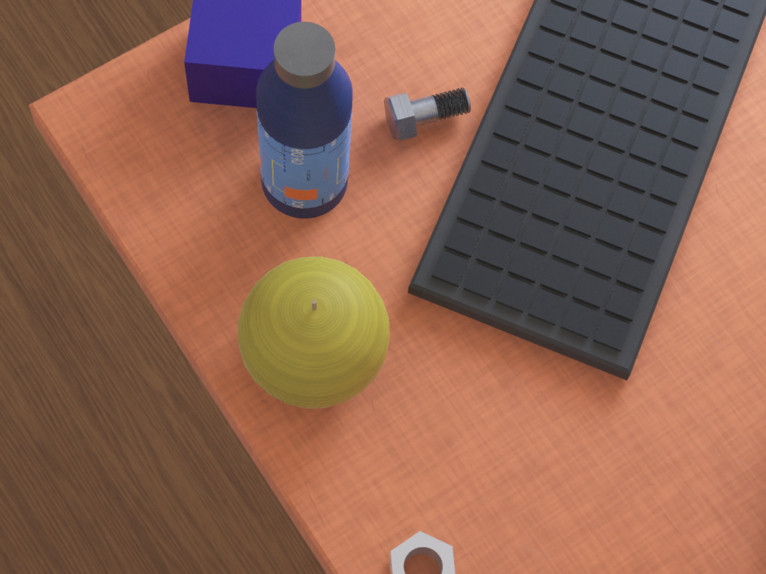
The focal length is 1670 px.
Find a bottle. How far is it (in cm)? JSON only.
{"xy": [304, 122], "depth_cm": 84.0}
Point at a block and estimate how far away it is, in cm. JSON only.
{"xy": [233, 47], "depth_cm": 92.9}
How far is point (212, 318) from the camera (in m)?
0.922
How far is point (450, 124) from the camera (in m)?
0.971
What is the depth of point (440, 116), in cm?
95.8
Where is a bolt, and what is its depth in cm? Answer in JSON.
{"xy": [423, 110], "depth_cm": 95.1}
